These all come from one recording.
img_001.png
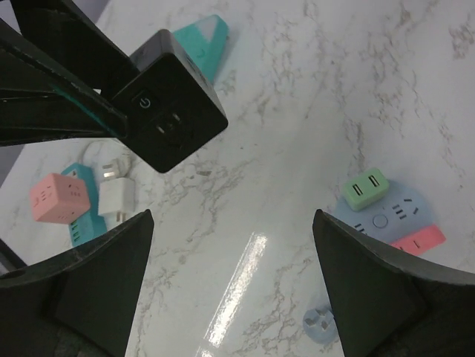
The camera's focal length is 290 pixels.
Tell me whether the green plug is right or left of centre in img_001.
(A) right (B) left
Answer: A
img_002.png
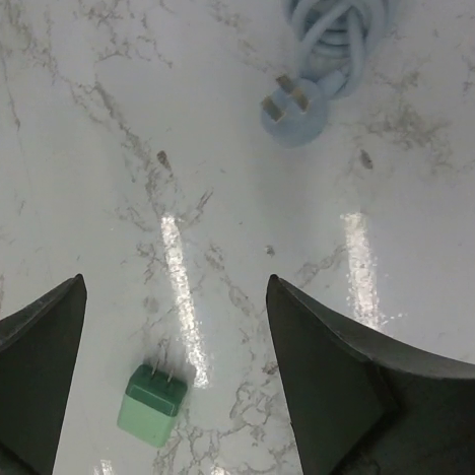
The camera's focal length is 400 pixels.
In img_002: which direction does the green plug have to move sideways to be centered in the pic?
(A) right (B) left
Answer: A
